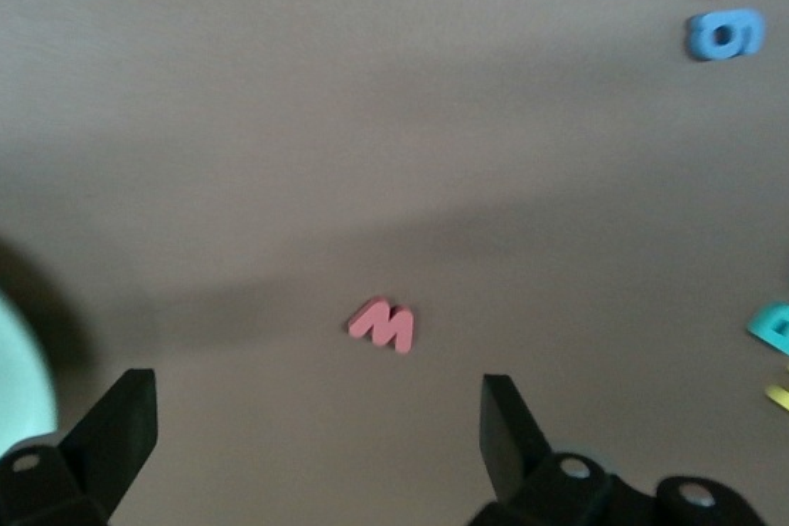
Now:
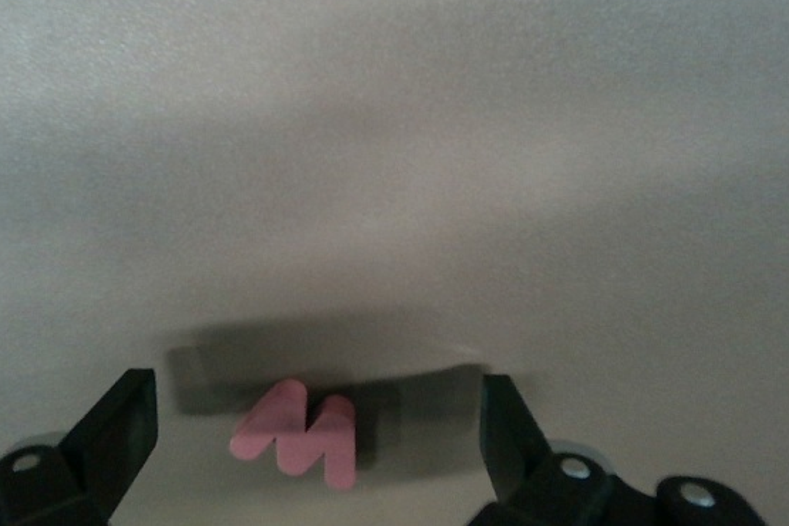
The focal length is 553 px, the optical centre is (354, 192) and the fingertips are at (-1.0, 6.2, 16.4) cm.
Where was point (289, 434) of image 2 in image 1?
[380, 323]
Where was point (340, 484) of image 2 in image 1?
[402, 350]
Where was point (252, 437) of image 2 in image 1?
[361, 324]
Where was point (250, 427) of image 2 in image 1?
[361, 319]
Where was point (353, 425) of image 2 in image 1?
[413, 317]
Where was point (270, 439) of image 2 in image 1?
[370, 326]
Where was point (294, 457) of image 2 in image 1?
[381, 335]
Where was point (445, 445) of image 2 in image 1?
[454, 333]
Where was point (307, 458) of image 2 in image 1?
[388, 336]
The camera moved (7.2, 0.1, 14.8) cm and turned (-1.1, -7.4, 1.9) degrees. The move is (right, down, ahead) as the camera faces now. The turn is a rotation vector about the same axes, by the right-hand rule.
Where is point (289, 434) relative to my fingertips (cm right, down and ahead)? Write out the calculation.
Same point in image 1: (380, 323)
Lens distortion: small
Corrected for the turn = (380, 323) rotated by (1.1, 7.4, -1.9) degrees = (456, 312)
Shift in x = 456 - 289 = 167 px
Pixels from centre = 456 - 354 = 102 px
Depth = (focal length * move right - pixels from centre * move ahead) / shift = (553 * 7.2 - 102 * 14.8) / 167 = (3981.6 - 1509.6) / 167 = 2472 / 167 = 14.8 cm
Right of the camera = (x - centre x) * depth / focal length = (289 - 354) * 14.8 / 553 = -1.7 cm
Down from the camera = (y - centre y) * depth / focal length = (434 - 192) * 14.8 / 553 = 6.5 cm
Offset = (right, down, depth) - fingertips = (-1.7, 6.5, 14.8) - (-1.0, 6.2, 16.4) = (-0.7, 0.3, -1.6) cm
Between the fingers? yes
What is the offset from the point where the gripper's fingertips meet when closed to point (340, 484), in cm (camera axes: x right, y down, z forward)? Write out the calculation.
Same point in image 1: (402, 350)
Lens distortion: small
Corrected for the turn = (402, 350) rotated by (1.1, 7.4, -1.9) degrees = (480, 339)
Shift in y = 339 - 484 = -145 px
Pixels from centre = 339 - 192 = 147 px
Depth = (focal length * move down - pixels from centre * move ahead) / shift = (553 * 0.1 - 147 * 14.8) / (-145) = (55.3 - 2175.6) / (-145) = -2120.3 / (-145) = 14.6 cm
Right of the camera = (x - centre x) * depth / focal length = (340 - 354) * 14.6 / 553 = -0.4 cm
Down from the camera = (y - centre y) * depth / focal length = (484 - 192) * 14.6 / 553 = 7.7 cm
Offset = (right, down, depth) - fingertips = (-0.4, 7.7, 14.6) - (-1.0, 6.2, 16.4) = (0.6, 1.5, -1.8) cm
Between the fingers? maybe
